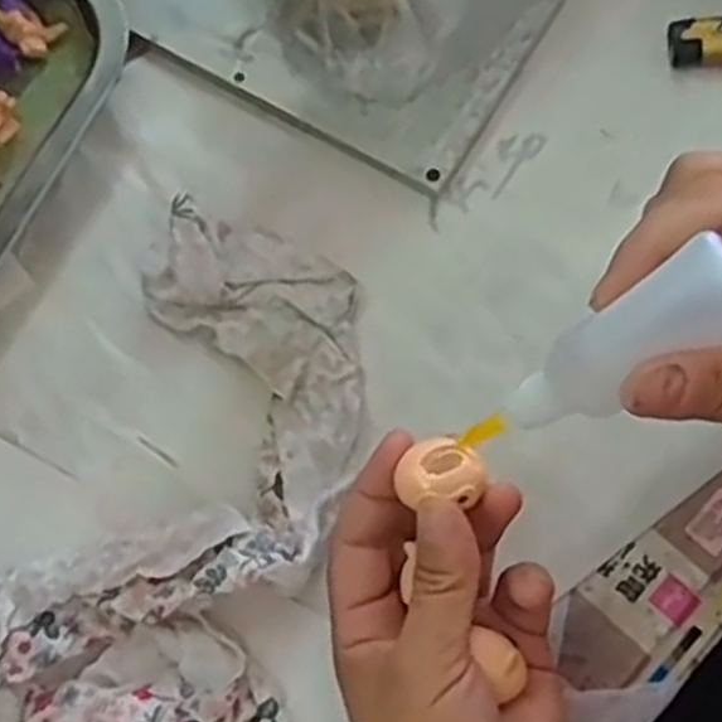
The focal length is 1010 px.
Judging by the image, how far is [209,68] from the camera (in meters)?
0.45

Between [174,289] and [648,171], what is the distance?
0.20m

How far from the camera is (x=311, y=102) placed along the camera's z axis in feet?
1.44

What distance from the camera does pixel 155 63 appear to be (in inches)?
17.98

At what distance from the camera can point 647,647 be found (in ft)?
1.22

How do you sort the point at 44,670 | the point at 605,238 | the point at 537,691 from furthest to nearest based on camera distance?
the point at 605,238 → the point at 44,670 → the point at 537,691

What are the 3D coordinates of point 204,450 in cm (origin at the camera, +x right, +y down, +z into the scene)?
(-6.3, 3.6, 40.7)

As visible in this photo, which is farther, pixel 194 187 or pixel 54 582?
pixel 194 187

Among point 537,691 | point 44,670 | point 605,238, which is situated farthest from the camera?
point 605,238

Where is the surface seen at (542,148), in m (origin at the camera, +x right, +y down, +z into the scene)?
(0.077, -0.090, 0.431)

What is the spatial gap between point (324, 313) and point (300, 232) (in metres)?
0.04

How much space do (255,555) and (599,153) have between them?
0.22 metres

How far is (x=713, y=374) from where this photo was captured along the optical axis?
279 millimetres

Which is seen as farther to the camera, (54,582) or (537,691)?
(54,582)

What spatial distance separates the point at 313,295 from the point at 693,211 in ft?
0.57

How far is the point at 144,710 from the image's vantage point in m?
0.36

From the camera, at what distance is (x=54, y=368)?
421 millimetres

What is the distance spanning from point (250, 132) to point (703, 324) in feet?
0.78

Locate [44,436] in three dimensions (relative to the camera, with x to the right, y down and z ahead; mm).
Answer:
(-129, 31, 413)

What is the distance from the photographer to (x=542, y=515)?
388 mm

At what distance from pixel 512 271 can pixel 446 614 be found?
16.0 centimetres

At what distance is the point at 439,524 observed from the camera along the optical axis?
324 millimetres

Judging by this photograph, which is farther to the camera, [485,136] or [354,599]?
[485,136]
